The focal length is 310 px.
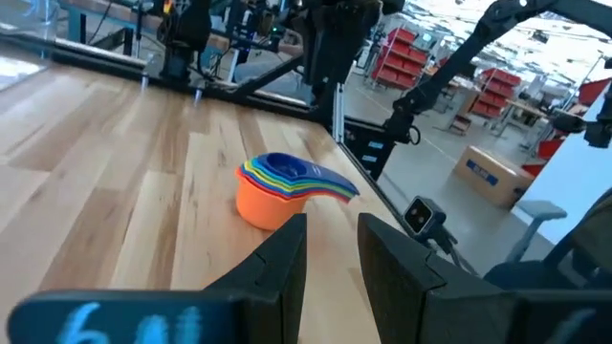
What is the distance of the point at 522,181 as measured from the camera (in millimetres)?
3302

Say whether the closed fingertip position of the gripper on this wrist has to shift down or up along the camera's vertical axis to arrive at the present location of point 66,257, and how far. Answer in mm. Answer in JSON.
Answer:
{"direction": "down", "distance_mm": 48}

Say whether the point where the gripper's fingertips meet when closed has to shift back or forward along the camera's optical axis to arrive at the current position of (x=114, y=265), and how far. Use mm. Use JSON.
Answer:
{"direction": "forward", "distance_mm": 146}

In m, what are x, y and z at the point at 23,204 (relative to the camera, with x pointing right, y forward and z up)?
(-0.259, 0.279, -0.027)

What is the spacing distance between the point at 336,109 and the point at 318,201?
1.172ft

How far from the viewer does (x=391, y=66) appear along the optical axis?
4.628m

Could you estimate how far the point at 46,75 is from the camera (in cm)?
52.6

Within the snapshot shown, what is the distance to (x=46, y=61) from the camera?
1.828 ft

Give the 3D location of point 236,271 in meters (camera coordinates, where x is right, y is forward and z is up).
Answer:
(-0.015, 0.065, -0.020)

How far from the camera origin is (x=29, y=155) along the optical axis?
13.28 inches

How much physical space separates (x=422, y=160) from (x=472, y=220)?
1.265m

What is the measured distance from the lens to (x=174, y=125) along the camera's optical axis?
1.706ft

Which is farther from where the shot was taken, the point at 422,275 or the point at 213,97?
the point at 213,97

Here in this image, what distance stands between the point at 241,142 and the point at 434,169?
3608 mm

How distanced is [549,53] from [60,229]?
5.319 meters

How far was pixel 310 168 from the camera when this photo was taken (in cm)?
36.9

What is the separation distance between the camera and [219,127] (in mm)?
574

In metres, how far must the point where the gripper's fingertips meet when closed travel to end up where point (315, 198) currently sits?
0.351

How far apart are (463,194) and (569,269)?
2162 millimetres

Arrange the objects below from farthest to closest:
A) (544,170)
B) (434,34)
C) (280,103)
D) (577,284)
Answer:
(434,34) → (544,170) → (577,284) → (280,103)

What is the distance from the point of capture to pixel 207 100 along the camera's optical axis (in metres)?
0.677

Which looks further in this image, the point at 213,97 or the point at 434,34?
the point at 434,34

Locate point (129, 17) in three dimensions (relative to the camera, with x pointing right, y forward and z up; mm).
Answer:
(-859, 1474, 756)

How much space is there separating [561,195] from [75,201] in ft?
11.924

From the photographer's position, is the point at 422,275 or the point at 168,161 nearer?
the point at 422,275

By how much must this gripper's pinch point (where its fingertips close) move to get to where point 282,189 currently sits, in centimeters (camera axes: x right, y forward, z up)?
(-3.7, 21.9, 0.3)

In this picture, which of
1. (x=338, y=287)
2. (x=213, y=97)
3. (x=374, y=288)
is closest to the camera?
(x=374, y=288)
